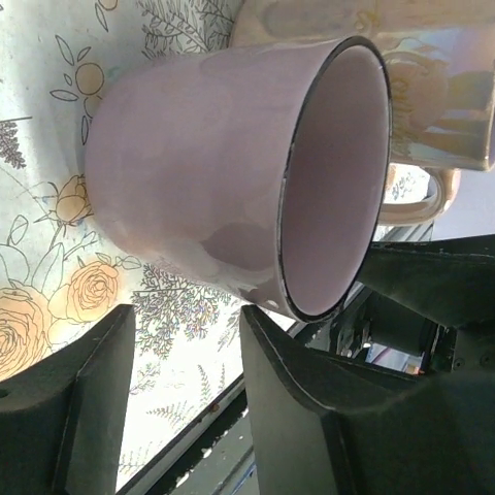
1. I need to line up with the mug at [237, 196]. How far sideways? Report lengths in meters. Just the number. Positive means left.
-0.013
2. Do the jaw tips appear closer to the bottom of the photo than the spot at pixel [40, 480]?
no
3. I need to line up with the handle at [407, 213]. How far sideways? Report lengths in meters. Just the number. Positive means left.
-0.117
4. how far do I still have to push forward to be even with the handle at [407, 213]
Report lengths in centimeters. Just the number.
8.8
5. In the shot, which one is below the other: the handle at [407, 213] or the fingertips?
the fingertips
